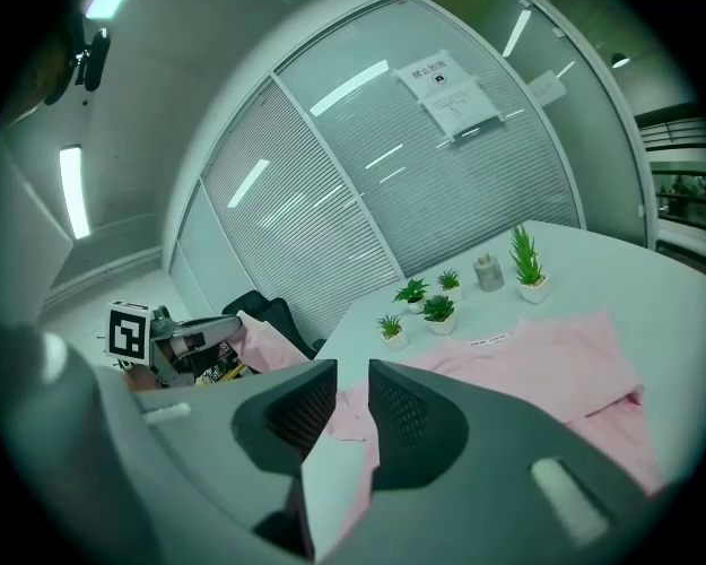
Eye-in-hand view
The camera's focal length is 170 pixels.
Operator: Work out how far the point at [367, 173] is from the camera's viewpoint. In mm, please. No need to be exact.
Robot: About 775 millimetres.
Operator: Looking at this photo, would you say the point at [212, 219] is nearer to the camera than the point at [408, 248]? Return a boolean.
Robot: false
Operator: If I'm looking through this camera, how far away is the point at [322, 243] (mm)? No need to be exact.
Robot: The point at [322, 243] sits about 991 millimetres away.
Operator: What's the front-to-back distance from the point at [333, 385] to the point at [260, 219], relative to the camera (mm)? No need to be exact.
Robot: It's 971 millimetres farther away.
